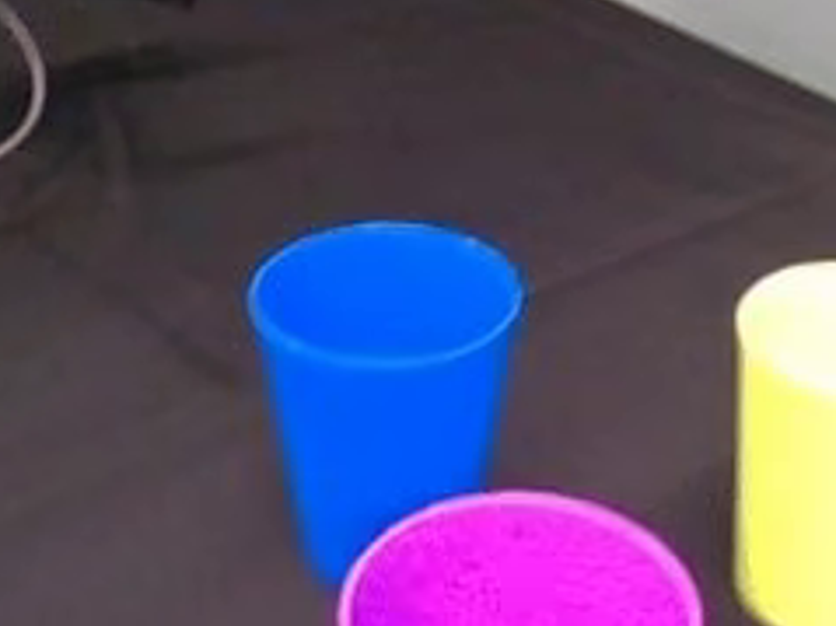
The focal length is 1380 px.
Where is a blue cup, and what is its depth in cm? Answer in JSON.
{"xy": [383, 319], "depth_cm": 36.2}
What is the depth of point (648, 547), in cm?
26.2
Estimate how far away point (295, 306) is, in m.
0.343
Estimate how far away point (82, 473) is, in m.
0.393
